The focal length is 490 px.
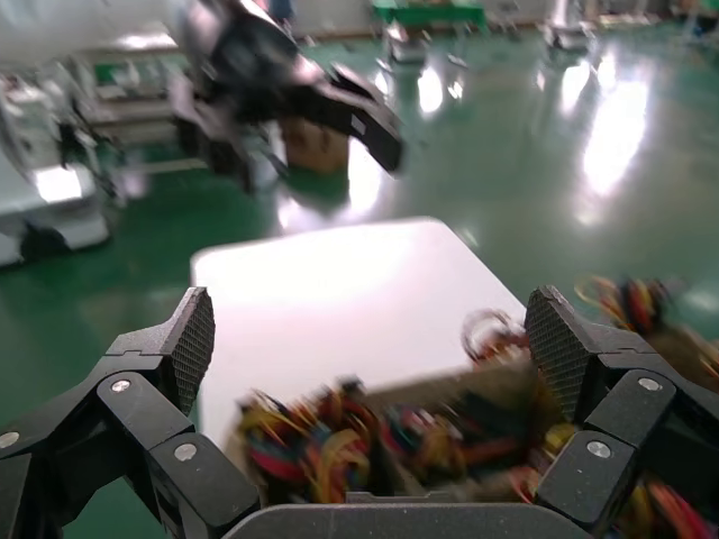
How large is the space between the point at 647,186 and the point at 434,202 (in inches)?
52.32

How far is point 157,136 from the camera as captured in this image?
3.40 meters

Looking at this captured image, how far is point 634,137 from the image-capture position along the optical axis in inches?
146.12

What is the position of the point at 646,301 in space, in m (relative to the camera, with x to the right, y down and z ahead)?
(0.238, 0.027, 0.417)

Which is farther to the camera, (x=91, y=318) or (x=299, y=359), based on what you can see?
(x=91, y=318)

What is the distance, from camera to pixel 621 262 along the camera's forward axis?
2311mm

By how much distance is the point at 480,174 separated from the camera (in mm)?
3111

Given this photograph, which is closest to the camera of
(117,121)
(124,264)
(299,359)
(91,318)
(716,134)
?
(299,359)

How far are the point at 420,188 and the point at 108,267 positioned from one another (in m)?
1.75

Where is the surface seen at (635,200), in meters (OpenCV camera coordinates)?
(1.559, -0.391, 2.846)

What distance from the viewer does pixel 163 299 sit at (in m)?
2.00

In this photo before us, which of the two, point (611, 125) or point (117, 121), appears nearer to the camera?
point (117, 121)

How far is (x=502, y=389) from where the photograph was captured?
40.2 cm

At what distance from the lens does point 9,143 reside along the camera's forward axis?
198.2 cm

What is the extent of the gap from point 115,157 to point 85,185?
1174 millimetres

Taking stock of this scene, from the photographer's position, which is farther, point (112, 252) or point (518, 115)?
point (518, 115)

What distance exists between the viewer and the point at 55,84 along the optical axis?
2564 mm

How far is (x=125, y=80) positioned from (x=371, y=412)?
3.87 meters

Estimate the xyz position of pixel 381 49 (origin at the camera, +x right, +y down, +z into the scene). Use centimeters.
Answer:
(26.6, -274.4, 615.4)

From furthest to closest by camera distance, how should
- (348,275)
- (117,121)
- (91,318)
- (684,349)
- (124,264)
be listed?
1. (117,121)
2. (124,264)
3. (91,318)
4. (348,275)
5. (684,349)

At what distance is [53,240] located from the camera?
7.217ft

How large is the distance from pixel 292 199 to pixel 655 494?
260.1 cm

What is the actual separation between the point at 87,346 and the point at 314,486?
5.823 ft
